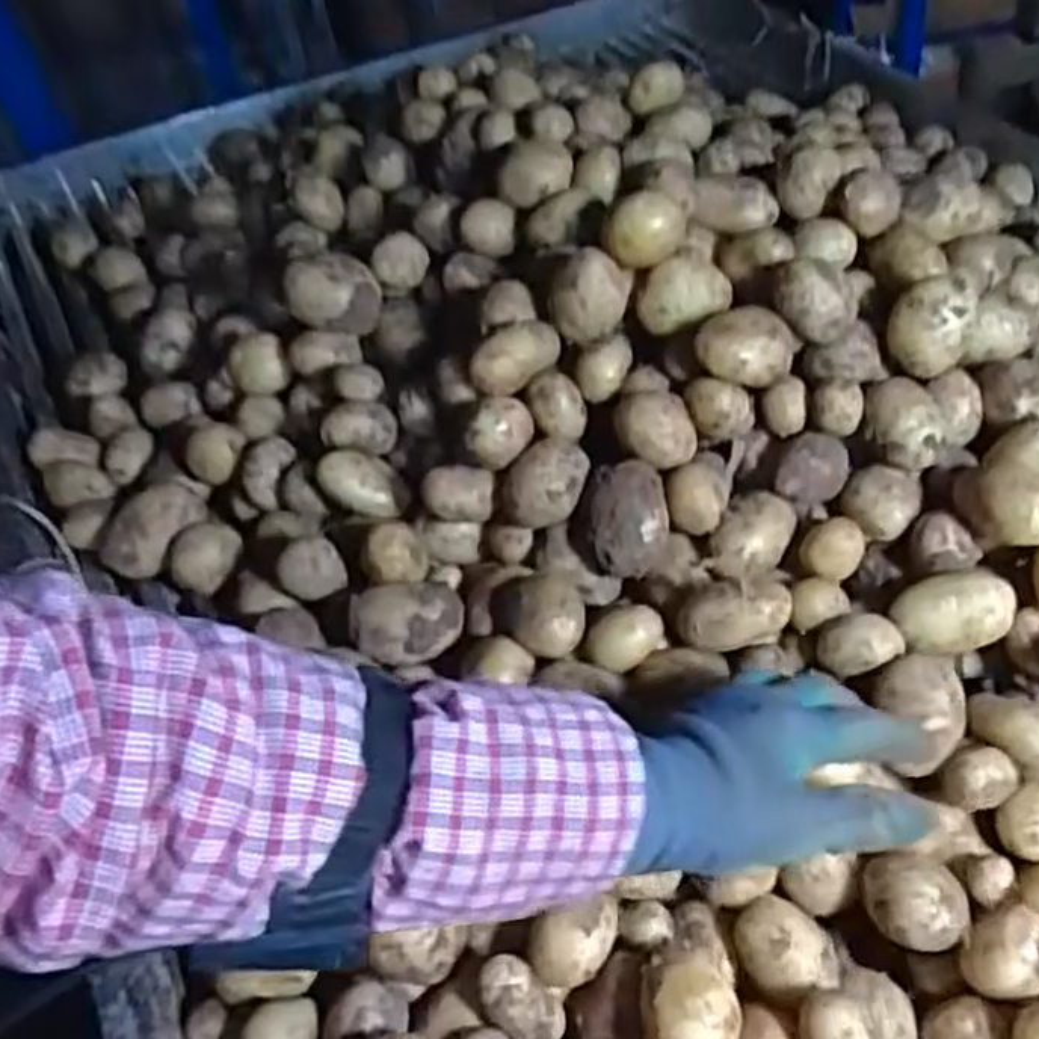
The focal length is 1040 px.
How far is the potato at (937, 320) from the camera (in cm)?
64.4
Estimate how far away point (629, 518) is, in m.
0.623
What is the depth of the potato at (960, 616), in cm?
59.7
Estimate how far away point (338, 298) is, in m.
0.773
